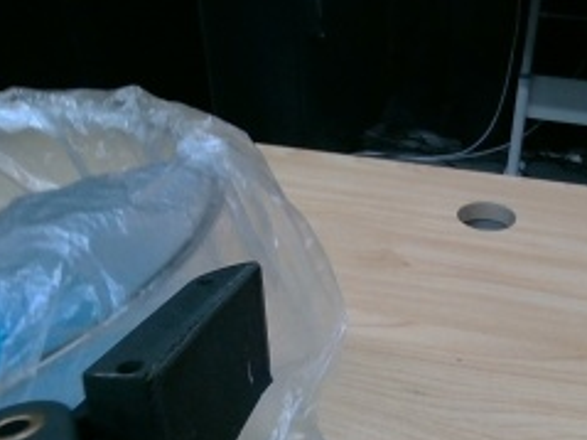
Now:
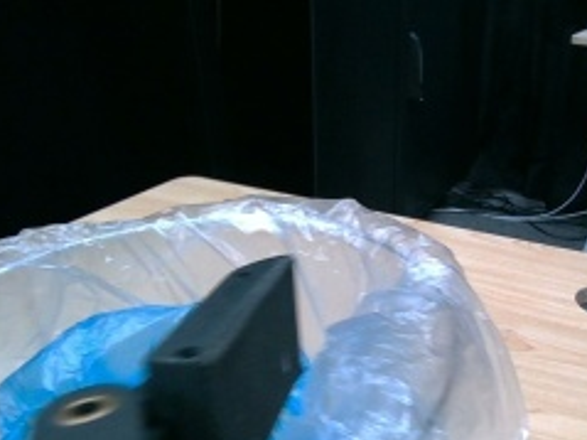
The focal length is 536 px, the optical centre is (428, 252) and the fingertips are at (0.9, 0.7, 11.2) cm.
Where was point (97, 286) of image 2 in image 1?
out of view
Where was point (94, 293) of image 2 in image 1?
out of view
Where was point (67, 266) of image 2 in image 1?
out of view
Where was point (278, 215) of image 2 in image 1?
[46, 107]
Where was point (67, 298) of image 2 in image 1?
out of view
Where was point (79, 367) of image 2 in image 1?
out of view
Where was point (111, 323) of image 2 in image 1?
out of view
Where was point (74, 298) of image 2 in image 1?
out of view
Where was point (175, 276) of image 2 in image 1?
out of view
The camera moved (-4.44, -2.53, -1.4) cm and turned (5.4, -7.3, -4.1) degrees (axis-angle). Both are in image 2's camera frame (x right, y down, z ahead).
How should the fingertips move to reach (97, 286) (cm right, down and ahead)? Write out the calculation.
Match in image 1: out of view, so can't triangulate
Depth ≈ 20.3 cm
Right of the camera ≈ -12.7 cm
Down from the camera ≈ 1.3 cm
Offset = (right, down, depth) − fingertips = (-12.7, 1.3, 20.3) − (0.9, 0.7, 11.2) = (-13.6, 0.6, 9.1) cm
Would closing now pinch that exact spot? no
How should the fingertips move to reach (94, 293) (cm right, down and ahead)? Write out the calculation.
Match in image 1: out of view, so can't triangulate
Depth ≈ 20.2 cm
Right of the camera = (x − centre x) × depth ÷ focal length = (94 − 428) × 20.2 ÷ 536 = -12.6 cm
Down from the camera = (y − centre y) × depth ÷ focal length = (293 − 252) × 20.2 ÷ 536 = 1.5 cm
Offset = (right, down, depth) − fingertips = (-12.6, 1.5, 20.2) − (0.9, 0.7, 11.2) = (-13.5, 0.8, 9.0) cm
Would closing now pinch that exact spot? no
